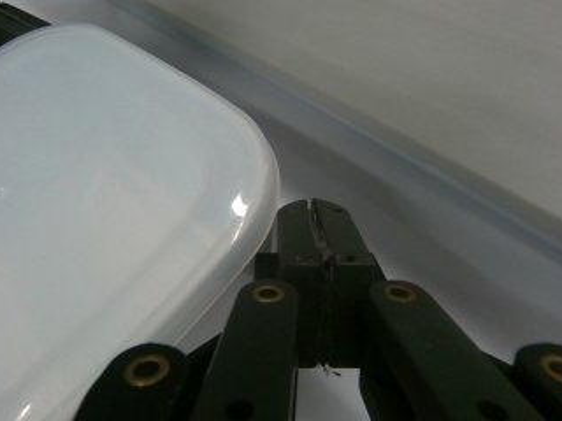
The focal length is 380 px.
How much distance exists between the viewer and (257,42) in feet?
0.629

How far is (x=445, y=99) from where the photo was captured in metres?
0.154

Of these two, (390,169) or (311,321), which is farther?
(390,169)

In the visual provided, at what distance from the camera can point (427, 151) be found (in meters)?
0.146

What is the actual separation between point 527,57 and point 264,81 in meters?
0.118

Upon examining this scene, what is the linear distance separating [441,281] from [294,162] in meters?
0.077

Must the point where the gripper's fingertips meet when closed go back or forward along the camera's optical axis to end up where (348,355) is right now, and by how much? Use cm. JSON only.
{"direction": "back", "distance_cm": 3.4}

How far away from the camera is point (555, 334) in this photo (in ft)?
0.392

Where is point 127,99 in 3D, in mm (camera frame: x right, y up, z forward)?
(-48, 35, 119)

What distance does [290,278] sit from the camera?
7.9 cm

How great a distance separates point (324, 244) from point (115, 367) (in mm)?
49

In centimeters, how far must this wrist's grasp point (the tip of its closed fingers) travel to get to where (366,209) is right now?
4.8

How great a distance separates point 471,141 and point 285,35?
104 millimetres

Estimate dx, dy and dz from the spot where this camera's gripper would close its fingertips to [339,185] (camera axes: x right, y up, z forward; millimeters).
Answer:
(17, 17, 47)

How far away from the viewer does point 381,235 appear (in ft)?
0.477

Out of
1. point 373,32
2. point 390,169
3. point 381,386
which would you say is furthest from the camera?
point 373,32

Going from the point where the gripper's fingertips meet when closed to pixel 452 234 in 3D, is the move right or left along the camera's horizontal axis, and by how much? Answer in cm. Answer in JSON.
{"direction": "right", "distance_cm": 5.6}

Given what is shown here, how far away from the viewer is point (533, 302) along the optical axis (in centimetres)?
12.5

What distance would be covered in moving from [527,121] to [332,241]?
106mm

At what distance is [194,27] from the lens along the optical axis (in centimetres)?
21.1

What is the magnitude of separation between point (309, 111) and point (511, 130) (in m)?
0.085

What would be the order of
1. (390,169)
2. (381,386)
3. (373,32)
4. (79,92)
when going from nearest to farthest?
(381,386) < (79,92) < (390,169) < (373,32)

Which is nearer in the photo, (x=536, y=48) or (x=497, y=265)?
(x=497, y=265)

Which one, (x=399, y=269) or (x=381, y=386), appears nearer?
(x=381, y=386)

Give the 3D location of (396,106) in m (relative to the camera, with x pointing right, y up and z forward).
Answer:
(0.047, 0.043, 0.157)

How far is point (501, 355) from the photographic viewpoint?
119mm

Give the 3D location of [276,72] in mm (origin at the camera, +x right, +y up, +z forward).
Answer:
(-2, 67, 184)
